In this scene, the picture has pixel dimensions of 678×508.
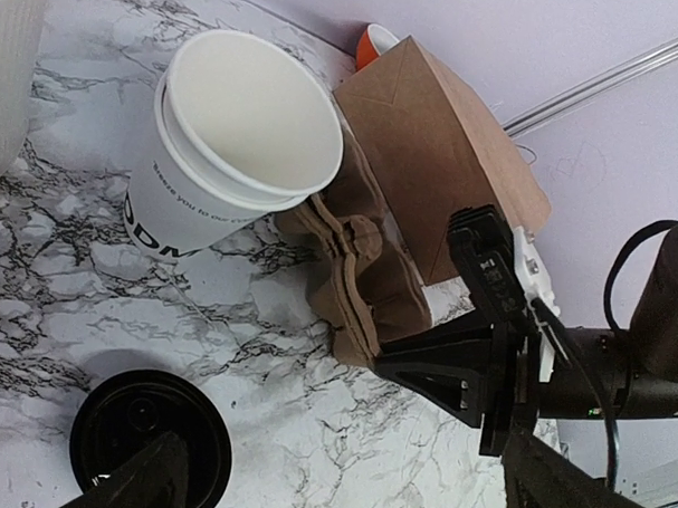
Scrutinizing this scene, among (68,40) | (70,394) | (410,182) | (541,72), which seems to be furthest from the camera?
(541,72)

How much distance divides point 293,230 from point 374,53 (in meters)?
0.29

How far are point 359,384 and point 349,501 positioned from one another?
0.10 metres

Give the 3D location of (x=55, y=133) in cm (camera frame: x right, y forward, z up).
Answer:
(-18.6, 19.1, 8.0)

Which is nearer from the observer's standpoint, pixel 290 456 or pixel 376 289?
pixel 290 456

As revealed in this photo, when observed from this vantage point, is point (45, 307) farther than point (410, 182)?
No

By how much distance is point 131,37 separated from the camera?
25.2 cm

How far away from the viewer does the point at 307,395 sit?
265 mm

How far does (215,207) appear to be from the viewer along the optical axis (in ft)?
0.50

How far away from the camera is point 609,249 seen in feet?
2.10

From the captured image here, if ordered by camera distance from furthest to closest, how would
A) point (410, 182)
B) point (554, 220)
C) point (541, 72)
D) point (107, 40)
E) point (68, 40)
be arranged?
point (554, 220) > point (541, 72) > point (410, 182) > point (107, 40) > point (68, 40)

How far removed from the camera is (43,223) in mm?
174

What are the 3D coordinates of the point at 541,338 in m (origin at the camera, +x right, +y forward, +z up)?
(0.106, 0.176, -0.044)

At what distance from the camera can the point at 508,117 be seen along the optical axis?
775 mm

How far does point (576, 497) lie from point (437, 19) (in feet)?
1.97

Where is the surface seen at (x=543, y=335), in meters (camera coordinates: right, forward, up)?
(0.106, 0.173, -0.042)

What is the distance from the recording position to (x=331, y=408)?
0.904ft

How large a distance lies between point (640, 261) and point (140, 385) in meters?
0.83

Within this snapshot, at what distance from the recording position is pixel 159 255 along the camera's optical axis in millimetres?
212

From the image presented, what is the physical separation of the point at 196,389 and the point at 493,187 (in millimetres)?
315

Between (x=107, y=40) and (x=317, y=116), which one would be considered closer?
(x=317, y=116)

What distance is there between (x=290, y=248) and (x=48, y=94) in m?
0.22

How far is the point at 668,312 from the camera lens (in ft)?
0.40
